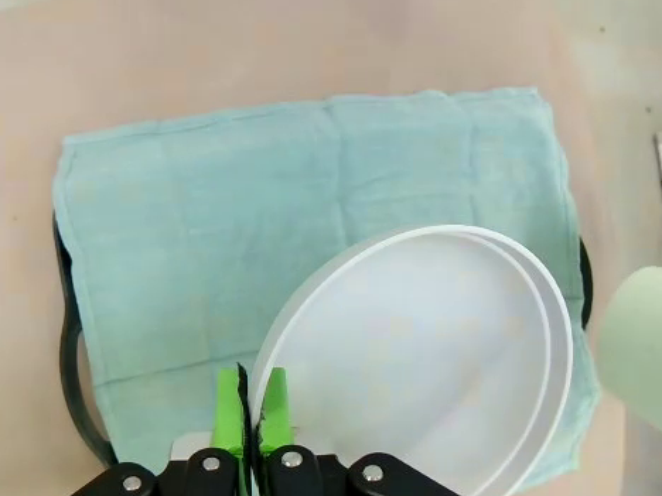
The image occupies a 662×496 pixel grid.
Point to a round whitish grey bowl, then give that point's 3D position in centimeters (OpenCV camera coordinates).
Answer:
(415, 362), at (3.1, 4.1, 18.2)

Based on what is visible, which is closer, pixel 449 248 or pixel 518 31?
pixel 449 248

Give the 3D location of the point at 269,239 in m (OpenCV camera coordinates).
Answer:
(-0.044, -0.006, 0.367)

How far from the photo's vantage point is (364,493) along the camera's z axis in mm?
97

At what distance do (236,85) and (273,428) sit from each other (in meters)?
0.310

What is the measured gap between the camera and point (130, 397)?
0.330 meters

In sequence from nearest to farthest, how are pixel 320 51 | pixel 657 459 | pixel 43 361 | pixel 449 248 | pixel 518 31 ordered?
pixel 449 248 < pixel 43 361 < pixel 320 51 < pixel 518 31 < pixel 657 459

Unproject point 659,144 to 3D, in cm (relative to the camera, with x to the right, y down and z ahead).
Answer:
(121.1, -37.9, 159.5)

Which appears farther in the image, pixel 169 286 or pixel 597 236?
pixel 597 236

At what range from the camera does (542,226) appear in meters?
0.417

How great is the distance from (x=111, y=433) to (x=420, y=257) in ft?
0.887

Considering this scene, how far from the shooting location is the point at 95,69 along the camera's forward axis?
1.136 feet

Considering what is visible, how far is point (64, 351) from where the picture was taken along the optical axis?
0.305 meters

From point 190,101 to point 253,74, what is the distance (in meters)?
0.053

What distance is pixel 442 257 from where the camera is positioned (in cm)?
17.1

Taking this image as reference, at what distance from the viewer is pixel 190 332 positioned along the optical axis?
34.8 cm

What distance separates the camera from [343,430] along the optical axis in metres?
0.177

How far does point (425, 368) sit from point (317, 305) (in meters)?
0.050
